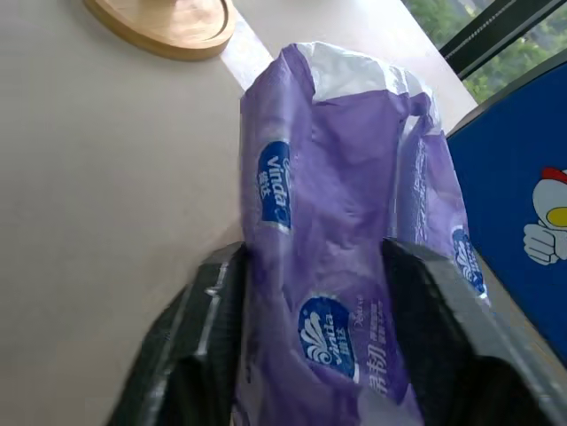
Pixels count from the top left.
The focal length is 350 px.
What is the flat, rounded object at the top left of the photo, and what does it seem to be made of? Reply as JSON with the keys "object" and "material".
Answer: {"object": "round base or stand", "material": "wood"}
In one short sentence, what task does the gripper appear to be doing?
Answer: It appears to be grasping a soft plastic packet on a pale surface.
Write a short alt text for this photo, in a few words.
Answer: Black gripper around a purple Vinda packet
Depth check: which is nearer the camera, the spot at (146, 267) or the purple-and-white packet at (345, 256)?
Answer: the purple-and-white packet at (345, 256)
